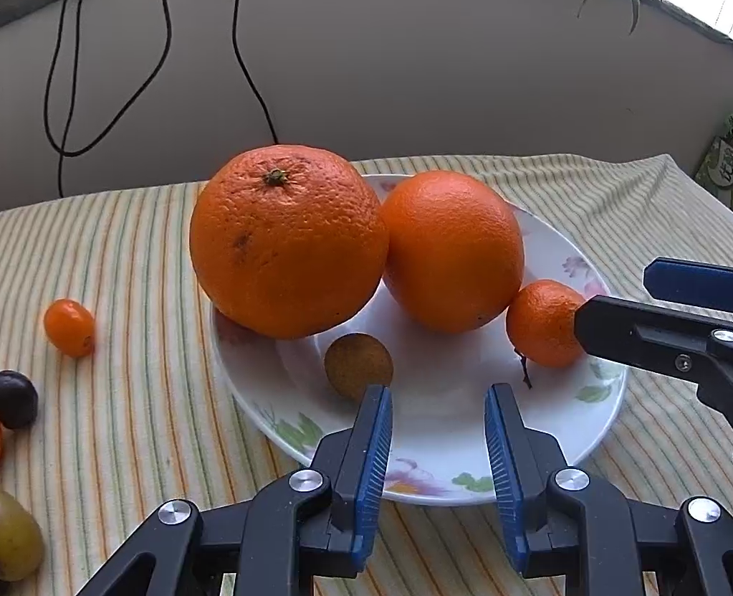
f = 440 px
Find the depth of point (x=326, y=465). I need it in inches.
3.6
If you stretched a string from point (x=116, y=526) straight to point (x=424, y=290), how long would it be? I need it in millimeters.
153
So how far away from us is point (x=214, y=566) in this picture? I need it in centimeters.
7.0
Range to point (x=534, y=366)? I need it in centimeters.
18.5
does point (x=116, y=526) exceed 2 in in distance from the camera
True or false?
True
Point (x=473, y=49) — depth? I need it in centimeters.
40.5
